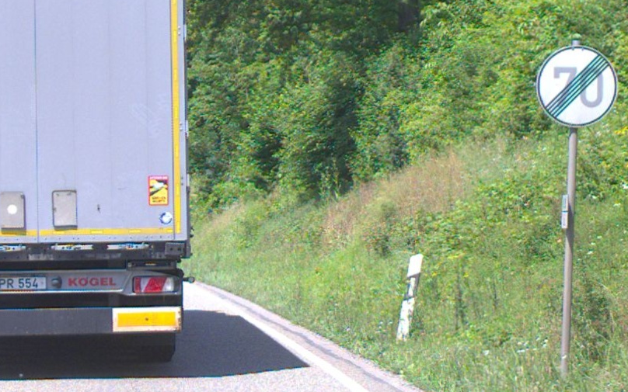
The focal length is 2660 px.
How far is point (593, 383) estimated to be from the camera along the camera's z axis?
63.4 feet

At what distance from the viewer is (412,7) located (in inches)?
2630

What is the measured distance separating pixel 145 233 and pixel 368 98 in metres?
51.0

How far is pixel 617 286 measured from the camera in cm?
2386

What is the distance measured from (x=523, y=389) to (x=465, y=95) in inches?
1369

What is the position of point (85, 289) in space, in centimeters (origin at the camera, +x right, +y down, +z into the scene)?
(-186, 76, 2156)

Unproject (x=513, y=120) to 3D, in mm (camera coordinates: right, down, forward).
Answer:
(3581, -1349, 48169)

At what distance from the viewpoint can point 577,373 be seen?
19210 mm

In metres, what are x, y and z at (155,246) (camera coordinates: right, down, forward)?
(-1.29, 0.41, 21.70)

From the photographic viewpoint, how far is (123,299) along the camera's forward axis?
24.0 m

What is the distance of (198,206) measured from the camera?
21743 mm

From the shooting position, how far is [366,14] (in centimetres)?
6794

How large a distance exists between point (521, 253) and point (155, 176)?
33.4ft

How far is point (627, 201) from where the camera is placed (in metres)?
28.1

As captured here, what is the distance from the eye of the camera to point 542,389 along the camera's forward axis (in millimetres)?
18724

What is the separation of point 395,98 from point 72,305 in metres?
40.1

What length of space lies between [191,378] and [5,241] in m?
2.15

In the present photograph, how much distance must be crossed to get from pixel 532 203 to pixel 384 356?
813 cm
